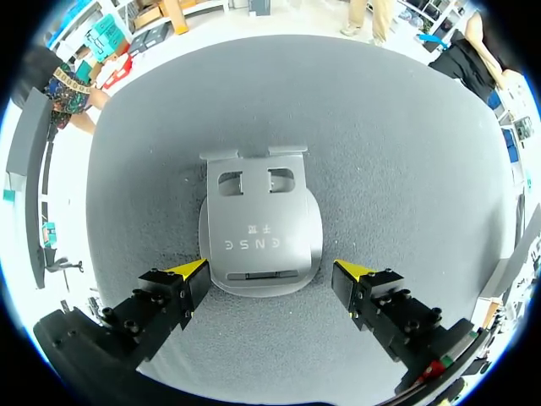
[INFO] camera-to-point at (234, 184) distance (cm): 10.7
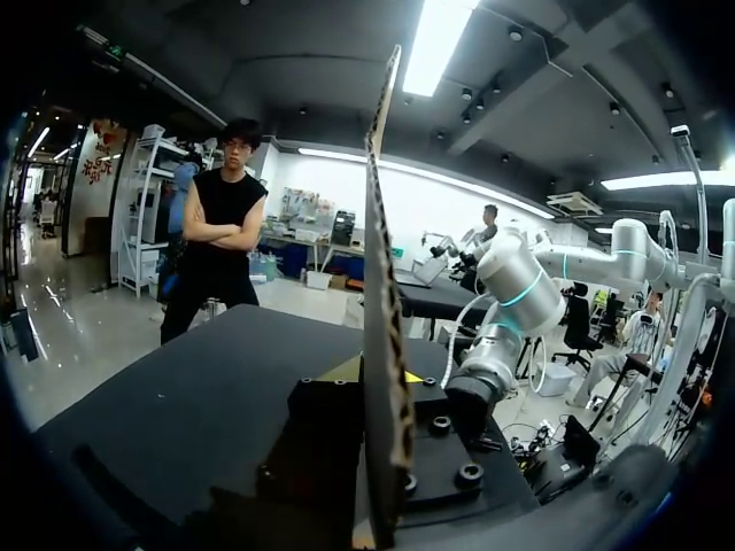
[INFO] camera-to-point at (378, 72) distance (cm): 249.5
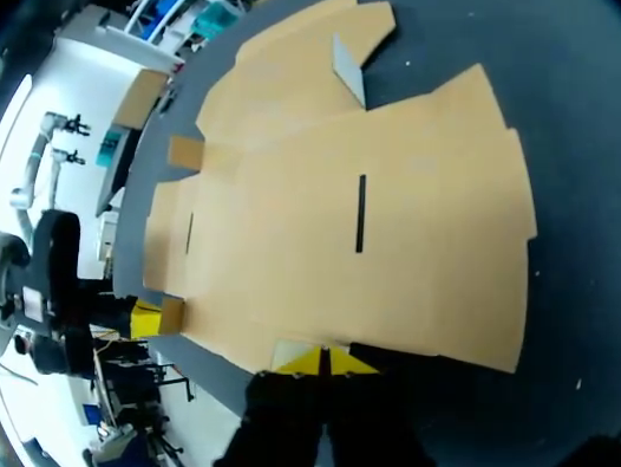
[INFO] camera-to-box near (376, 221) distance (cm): 12.6
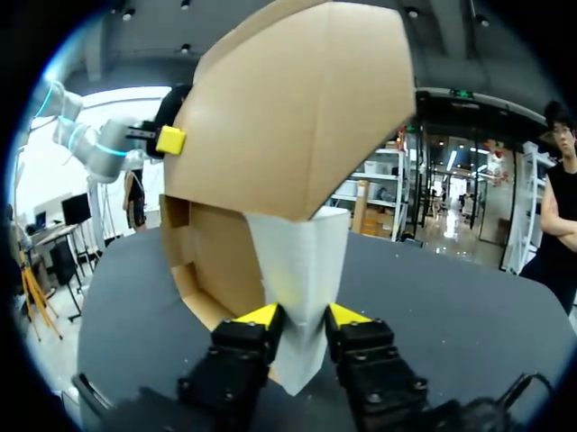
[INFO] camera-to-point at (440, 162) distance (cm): 406.1
